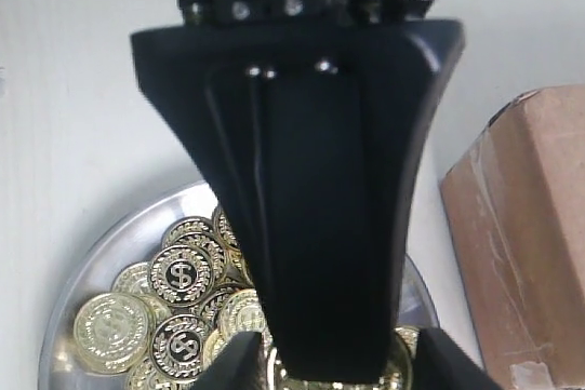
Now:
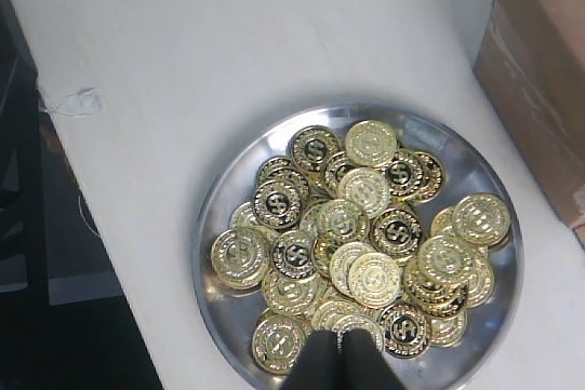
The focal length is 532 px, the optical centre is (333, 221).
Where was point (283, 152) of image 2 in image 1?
[208, 215]
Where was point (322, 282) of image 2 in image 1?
hidden
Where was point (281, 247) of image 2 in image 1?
[168, 332]
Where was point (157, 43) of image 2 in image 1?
[96, 41]
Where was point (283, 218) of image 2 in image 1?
[183, 295]
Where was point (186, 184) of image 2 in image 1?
[76, 218]
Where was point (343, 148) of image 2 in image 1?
hidden
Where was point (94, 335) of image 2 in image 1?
out of view
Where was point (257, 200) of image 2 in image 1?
[158, 264]
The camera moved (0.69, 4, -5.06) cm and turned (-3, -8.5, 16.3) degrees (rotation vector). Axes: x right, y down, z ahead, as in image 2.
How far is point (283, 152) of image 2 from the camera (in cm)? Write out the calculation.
In image 1: (208, 215)
Lens distortion: small
Without the rotation = (208, 215) rotated by (3, 8.5, -16.3) degrees = (287, 211)
Parallax in y = 211 − 152 = 59 px
Pixels from centre = 211 − 221 = -10 px
Depth = (focal length × move down − pixels from centre × move ahead) / parallax = (532 × 4 − (-10) × (-5.06)) / 59 = (2128 − 50.6) / 59 = 2077.4 / 59 = 35.2 cm
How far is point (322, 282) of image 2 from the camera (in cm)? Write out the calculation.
In image 1: hidden, so can't triangulate
Estimated depth ≈ 32.5 cm
